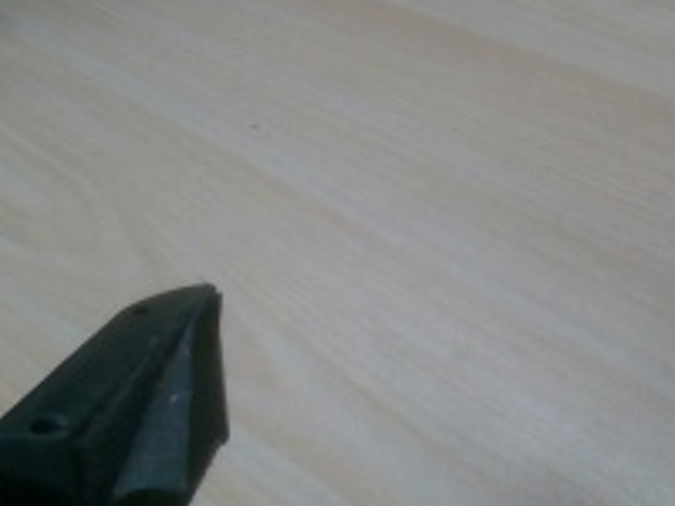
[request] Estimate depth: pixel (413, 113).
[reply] I'd say 22.1 centimeters.
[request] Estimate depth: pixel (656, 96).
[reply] I'd say 19.8 centimeters.
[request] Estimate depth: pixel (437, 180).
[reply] I'd say 20.1 centimeters.
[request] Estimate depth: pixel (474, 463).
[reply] I'd say 15.0 centimeters.
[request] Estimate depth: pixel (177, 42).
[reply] I'd say 27.8 centimeters.
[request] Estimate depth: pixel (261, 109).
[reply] I'd say 24.0 centimeters.
